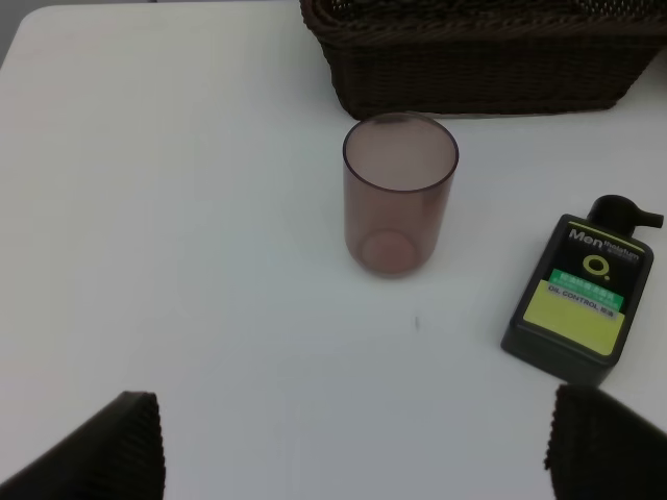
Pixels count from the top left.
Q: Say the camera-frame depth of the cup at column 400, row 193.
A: The camera is 36.5 centimeters from the cup at column 400, row 193.
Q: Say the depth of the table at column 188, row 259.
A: The camera is 46.2 centimeters from the table at column 188, row 259.
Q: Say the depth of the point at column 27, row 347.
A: The camera is 41.9 centimeters from the point at column 27, row 347.
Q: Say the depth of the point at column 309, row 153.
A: The camera is 53.1 centimeters from the point at column 309, row 153.
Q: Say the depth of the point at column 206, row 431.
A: The camera is 38.2 centimeters from the point at column 206, row 431.
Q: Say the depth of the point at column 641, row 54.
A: The camera is 48.4 centimeters from the point at column 641, row 54.
